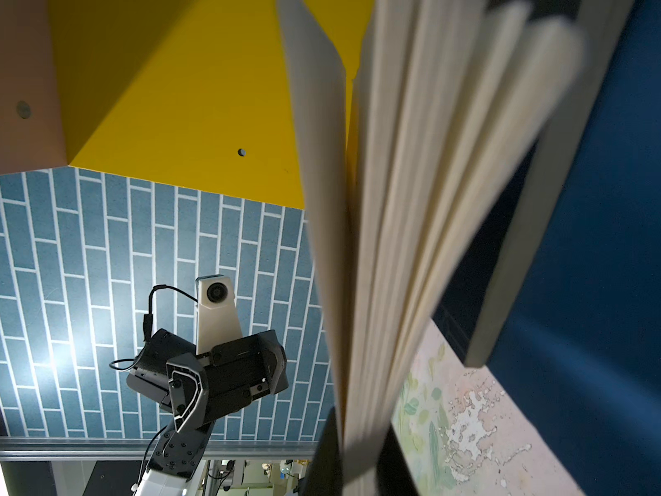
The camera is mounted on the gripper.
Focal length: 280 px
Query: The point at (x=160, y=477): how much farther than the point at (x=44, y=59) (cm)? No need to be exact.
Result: 12 cm
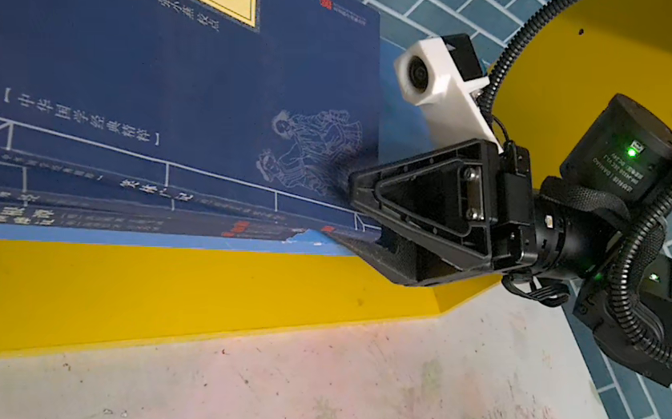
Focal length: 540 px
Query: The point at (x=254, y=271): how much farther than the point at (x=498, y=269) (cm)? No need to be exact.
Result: 19 cm
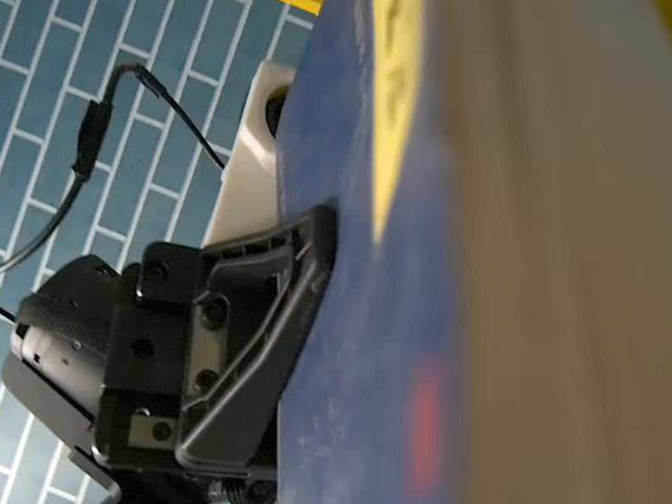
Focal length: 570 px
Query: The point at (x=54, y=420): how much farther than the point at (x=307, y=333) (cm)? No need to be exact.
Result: 12 cm
